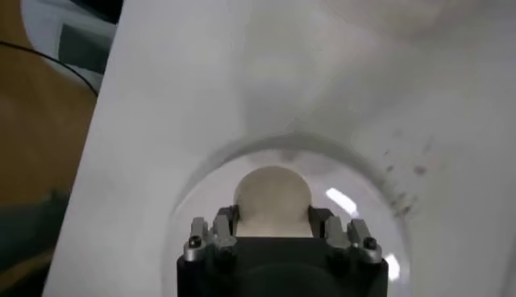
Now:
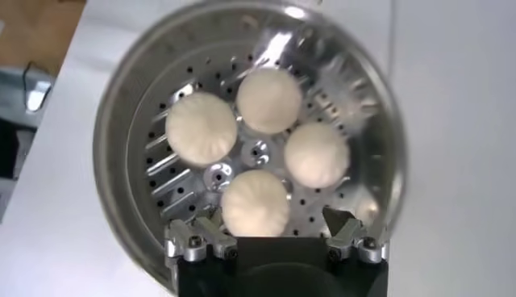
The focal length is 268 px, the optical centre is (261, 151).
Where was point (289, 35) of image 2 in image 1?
out of view
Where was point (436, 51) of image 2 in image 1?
out of view
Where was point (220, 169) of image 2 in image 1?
out of view
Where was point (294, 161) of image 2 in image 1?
out of view
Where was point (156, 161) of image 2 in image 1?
out of view
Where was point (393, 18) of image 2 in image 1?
out of view
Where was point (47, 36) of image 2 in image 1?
out of view
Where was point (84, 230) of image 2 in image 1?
out of view
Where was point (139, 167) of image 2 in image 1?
out of view
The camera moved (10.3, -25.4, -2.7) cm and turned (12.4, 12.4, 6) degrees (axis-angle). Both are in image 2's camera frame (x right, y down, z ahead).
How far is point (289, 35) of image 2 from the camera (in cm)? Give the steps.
Same point in image 1: out of view, so can't triangulate
Estimated depth ≈ 31.7 cm
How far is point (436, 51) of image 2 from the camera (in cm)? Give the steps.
Same point in image 1: out of view, so can't triangulate
Estimated depth ≈ 49.2 cm
